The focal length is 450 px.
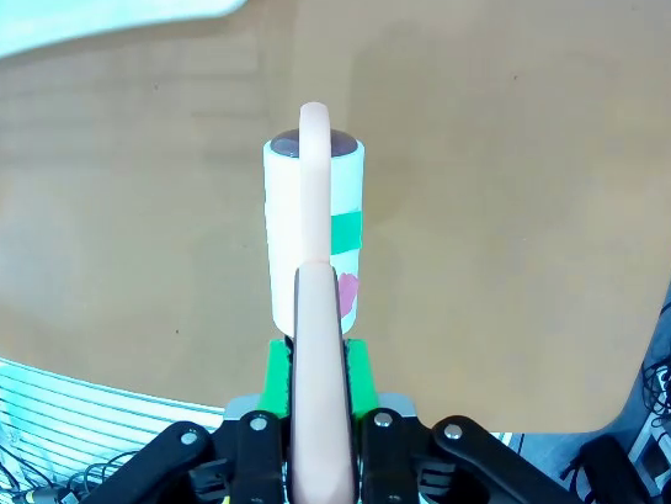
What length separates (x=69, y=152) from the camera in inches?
13.68

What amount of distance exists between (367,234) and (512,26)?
0.201 m

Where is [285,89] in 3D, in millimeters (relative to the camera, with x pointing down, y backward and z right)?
(-123, -320, -38)

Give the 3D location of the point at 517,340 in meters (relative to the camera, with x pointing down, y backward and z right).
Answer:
(0.079, -0.373, 0.164)

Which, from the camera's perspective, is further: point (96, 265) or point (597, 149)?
point (96, 265)

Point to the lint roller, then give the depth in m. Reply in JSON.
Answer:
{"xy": [314, 238], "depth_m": 0.166}

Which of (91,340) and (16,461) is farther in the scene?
(16,461)

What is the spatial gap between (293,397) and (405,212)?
0.799 ft

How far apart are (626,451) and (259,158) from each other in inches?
71.10

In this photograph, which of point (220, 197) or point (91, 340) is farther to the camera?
point (91, 340)

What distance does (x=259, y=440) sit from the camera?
0.339ft

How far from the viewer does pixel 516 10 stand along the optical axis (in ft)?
0.935

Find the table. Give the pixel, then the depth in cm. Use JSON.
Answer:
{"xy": [526, 143], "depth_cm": 31.9}

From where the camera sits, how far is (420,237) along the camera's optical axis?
0.350 metres

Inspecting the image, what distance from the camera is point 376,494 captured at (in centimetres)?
8.5

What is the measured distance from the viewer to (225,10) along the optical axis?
11.64 inches

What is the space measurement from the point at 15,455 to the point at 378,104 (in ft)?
2.834

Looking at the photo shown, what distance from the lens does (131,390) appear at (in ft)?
1.401

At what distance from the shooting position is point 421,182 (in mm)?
336
